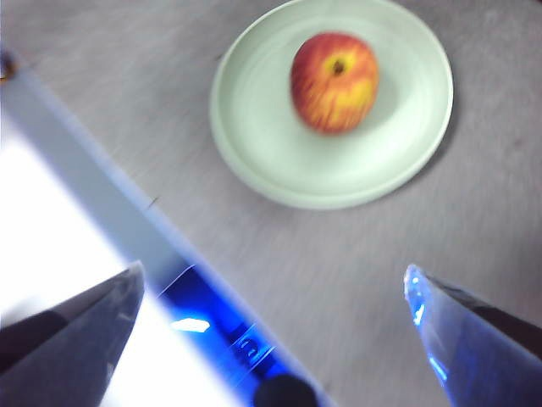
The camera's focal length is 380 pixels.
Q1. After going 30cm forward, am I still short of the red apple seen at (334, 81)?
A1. Nope.

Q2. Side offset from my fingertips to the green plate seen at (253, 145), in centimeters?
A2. Left 2.1cm.

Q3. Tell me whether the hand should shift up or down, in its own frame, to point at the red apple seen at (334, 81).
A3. Up.

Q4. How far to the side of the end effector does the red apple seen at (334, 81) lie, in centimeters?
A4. Right 4.1cm.

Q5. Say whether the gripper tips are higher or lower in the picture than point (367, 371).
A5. Higher.

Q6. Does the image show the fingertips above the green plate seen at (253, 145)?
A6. Nope.

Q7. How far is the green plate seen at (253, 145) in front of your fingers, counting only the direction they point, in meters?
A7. 0.229m.

